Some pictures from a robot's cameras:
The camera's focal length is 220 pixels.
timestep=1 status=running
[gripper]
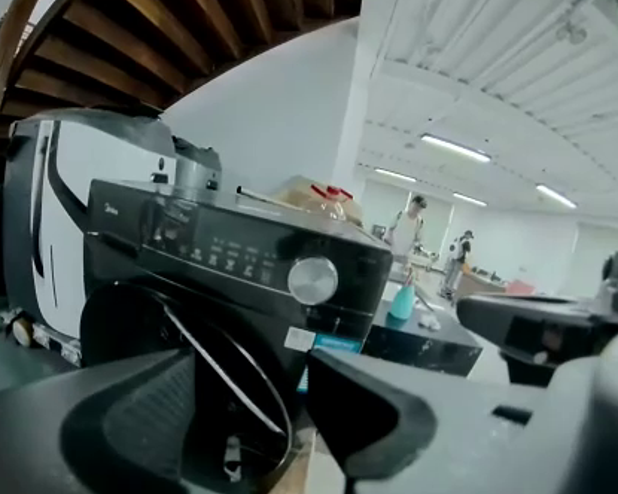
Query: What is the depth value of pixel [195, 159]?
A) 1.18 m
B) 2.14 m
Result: A) 1.18 m
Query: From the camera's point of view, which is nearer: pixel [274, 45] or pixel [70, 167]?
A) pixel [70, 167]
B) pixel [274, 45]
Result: A) pixel [70, 167]
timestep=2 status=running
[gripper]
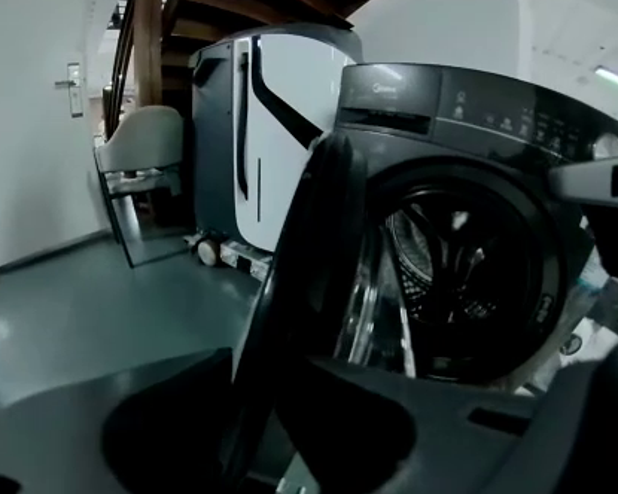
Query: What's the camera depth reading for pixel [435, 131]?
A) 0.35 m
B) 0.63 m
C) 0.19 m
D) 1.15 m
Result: A) 0.35 m
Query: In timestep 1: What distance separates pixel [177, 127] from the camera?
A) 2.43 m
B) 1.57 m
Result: B) 1.57 m
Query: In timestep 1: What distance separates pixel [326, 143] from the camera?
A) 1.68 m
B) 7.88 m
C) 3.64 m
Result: A) 1.68 m
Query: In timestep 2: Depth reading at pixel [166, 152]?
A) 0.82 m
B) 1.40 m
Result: A) 0.82 m
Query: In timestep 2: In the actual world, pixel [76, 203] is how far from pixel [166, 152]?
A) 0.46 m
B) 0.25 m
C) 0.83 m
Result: C) 0.83 m
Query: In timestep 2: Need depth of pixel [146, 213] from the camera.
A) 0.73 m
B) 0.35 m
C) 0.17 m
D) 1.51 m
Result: D) 1.51 m
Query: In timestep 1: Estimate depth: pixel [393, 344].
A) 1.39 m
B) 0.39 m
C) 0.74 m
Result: C) 0.74 m
